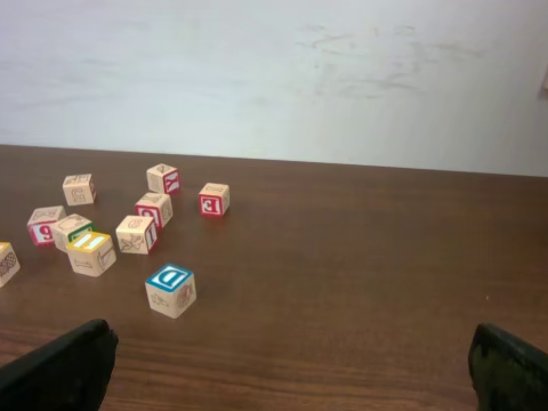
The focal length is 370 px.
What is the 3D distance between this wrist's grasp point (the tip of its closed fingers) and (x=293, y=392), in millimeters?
197

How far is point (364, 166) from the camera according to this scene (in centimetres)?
61.8

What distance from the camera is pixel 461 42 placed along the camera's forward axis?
50.7 cm

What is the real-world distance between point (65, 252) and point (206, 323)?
0.624 ft

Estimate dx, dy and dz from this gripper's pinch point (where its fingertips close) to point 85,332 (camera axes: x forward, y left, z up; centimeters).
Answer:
(-0.9, 4.7, 0.6)

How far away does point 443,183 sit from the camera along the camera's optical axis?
0.57 metres

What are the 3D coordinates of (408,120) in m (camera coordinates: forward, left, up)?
(0.574, -0.212, 0.134)

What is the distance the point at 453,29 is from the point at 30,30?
62.2 centimetres

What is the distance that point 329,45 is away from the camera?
0.53 m

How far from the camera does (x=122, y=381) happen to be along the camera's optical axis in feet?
0.89

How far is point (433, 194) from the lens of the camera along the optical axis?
53.5 centimetres

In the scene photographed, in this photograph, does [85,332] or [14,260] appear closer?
[85,332]

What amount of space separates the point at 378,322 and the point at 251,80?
0.41 m

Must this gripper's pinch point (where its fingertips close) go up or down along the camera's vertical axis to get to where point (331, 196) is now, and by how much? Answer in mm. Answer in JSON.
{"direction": "up", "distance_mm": 47}

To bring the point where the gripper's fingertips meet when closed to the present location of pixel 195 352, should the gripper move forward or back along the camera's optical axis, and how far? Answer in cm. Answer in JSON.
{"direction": "forward", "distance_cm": 19.9}

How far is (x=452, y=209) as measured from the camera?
0.50 metres

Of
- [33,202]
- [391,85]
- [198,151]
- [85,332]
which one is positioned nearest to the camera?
[85,332]

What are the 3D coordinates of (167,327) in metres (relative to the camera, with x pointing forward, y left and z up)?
(0.316, 0.089, -0.102)

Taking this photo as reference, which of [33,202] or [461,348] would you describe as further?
[33,202]

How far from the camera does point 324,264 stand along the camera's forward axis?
39.1 centimetres

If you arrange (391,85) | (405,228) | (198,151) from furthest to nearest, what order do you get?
(198,151), (391,85), (405,228)

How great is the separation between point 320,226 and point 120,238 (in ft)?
0.74

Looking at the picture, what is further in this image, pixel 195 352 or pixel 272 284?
pixel 272 284

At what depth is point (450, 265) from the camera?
0.39 meters

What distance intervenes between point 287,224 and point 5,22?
526 mm

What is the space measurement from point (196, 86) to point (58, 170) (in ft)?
0.82

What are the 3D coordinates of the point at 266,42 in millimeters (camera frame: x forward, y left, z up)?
(540, 10, 238)
